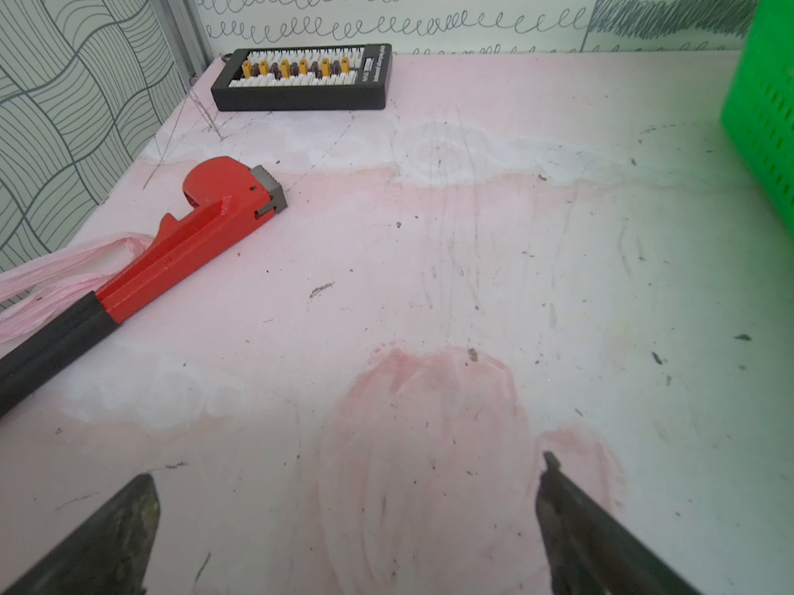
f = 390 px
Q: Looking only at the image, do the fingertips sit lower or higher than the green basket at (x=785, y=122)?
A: lower
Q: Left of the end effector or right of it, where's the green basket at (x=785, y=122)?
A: right
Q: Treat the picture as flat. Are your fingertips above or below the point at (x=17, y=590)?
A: above
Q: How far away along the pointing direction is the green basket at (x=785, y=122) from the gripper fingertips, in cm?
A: about 13.9 cm
